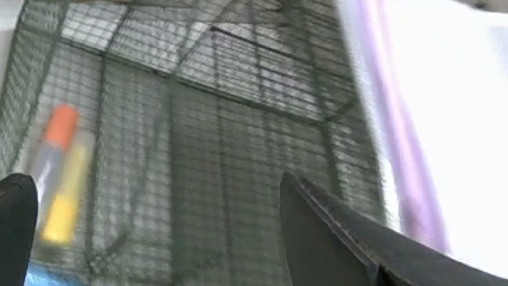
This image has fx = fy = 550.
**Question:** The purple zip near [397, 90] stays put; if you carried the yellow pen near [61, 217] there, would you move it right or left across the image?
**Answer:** Right.

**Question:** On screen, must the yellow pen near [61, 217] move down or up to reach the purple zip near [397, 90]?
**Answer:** Up.

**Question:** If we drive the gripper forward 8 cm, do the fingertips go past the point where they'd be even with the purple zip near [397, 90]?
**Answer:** No.

